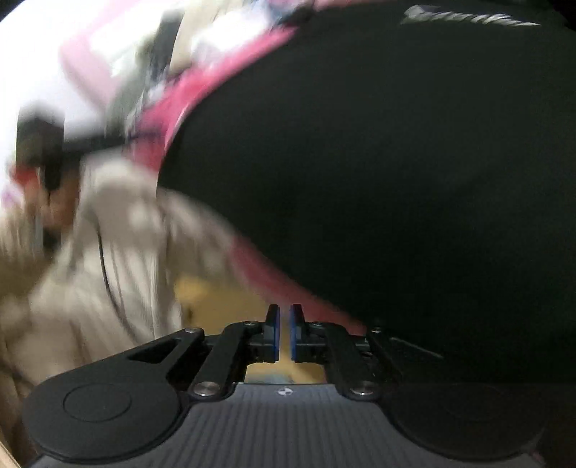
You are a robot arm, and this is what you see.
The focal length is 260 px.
From the surface at x=215, y=21 to the surface at x=134, y=40 it is 49.8 cm.
From the surface at x=384, y=449 to the surface at x=214, y=50 it is 62.4 cm.
From the surface at x=234, y=367 to the surface at x=385, y=336 it is 5.2 cm.
Comparing the surface at x=292, y=427 and the surface at x=214, y=50, the smaller distance from the camera belongs to the surface at x=292, y=427.
From the viewpoint of this photo, the surface at x=215, y=21 is 51.8 cm away.
When the surface at x=134, y=40 and the surface at x=385, y=336 are compared by camera distance, the farther is the surface at x=134, y=40.
The depth of the surface at x=234, y=367 is 6.8 cm.
Looking through the camera, the surface at x=384, y=449 is about 3.6 cm away.
